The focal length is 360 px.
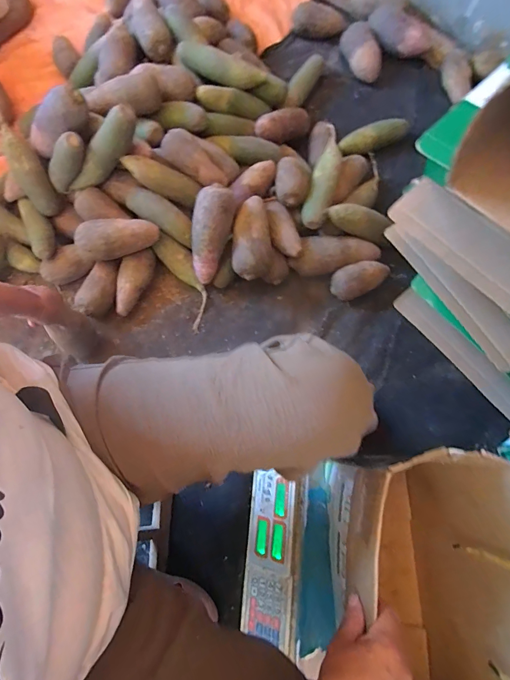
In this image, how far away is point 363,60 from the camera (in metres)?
0.95

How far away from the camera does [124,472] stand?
344 millimetres

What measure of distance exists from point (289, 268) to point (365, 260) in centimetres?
16.1

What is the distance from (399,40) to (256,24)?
444 mm

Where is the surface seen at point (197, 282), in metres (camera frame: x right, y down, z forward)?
(-0.131, -0.125, 0.802)

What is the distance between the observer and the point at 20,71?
951 millimetres

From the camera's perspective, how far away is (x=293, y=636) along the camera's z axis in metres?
0.57

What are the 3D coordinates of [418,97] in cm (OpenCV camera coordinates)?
(41.2, -61.6, 99.4)

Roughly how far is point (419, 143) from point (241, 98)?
51.0 centimetres

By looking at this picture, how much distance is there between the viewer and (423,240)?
610 millimetres

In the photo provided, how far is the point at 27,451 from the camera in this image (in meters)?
0.23

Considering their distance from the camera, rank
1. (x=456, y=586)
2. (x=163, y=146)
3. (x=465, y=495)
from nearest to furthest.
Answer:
(x=465, y=495) < (x=456, y=586) < (x=163, y=146)

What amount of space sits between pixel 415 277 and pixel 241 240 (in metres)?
0.35

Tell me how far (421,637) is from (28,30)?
1.62m

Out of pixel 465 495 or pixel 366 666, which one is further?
pixel 465 495

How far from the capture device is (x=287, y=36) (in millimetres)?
1008

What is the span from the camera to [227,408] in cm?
30.1

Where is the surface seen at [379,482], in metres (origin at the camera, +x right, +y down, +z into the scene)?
(0.132, 0.155, 0.391)

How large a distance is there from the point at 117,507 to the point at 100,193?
0.67m

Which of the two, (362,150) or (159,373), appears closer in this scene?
(159,373)

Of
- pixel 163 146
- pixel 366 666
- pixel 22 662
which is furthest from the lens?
pixel 163 146

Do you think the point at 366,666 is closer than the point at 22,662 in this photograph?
No

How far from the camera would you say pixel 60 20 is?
1.00 metres
